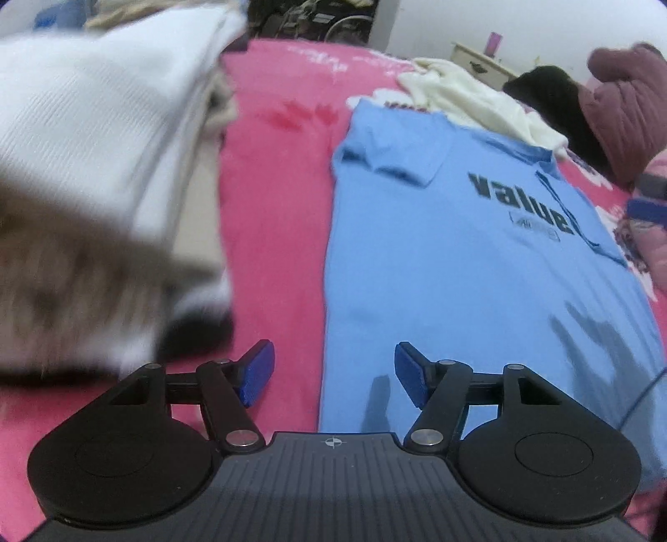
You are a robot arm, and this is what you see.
which nearer pixel (544, 77) vs pixel (111, 122) - Pixel (111, 122).
range to pixel (399, 236) - 0.248 m.
pixel (373, 253) camera depth - 0.230 m.
depth of pixel (294, 371) - 0.172 m.
camera range to pixel (114, 243) - 0.100 m.
pixel (512, 241) depth - 0.280 m.
point-to-point distance pixel (114, 243)–pixel (373, 253) - 0.174 m.
